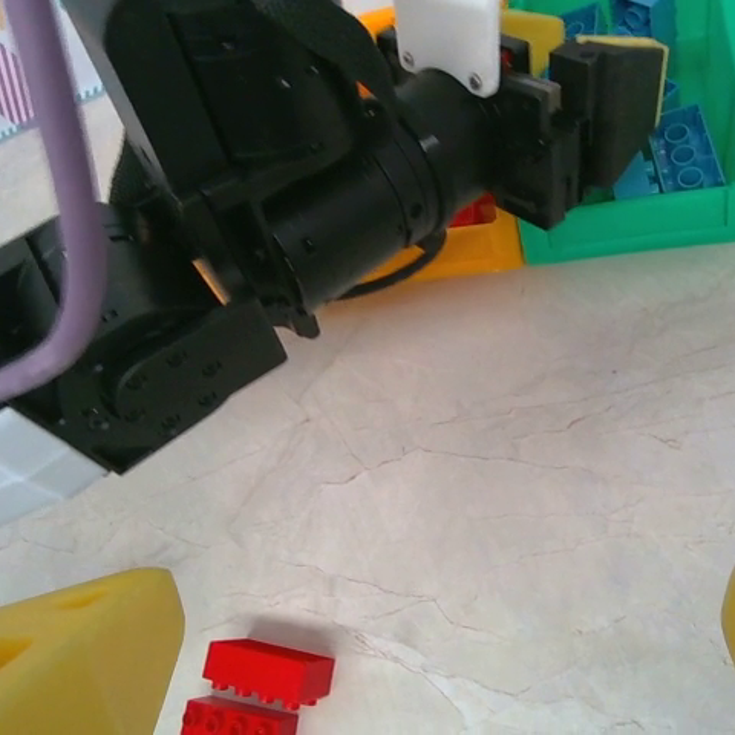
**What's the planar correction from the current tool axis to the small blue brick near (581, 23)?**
8.3 centimetres to the right, 10.1 centimetres up.

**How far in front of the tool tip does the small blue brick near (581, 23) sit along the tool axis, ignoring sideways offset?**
About 35.3 centimetres.

